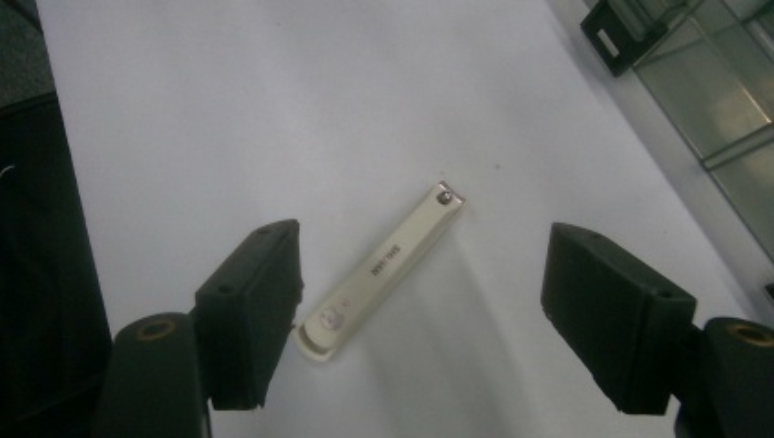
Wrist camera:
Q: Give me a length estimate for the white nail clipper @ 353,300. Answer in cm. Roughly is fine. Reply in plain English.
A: My estimate is 7cm.
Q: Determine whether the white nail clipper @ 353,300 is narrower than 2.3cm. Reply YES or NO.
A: YES
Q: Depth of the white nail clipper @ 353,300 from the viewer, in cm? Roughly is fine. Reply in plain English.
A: Looks like 12cm.
